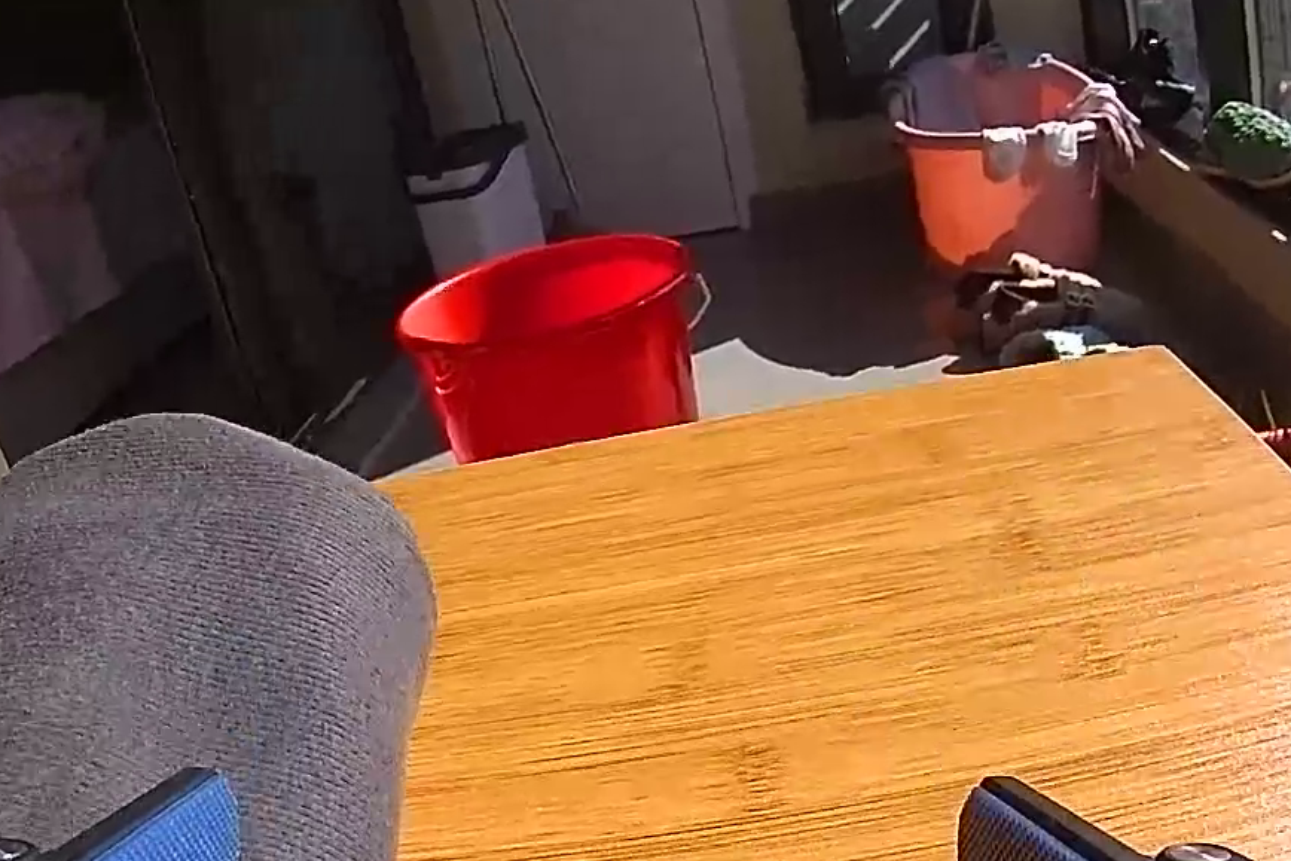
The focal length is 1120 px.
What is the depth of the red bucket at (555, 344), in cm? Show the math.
Actual size ~ 30.1 cm
Edge pixels: (420, 370), (696, 318)
Size in the image = sqrt((696 - 420)**2 + (370 - 318)**2) = 281 px
Distance = focal length * actual size / size in the image = 1120 * 30.1 / 281 = 120.0 cm
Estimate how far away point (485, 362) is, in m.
1.158
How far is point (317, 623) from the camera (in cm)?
19.7
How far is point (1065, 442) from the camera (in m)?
0.308
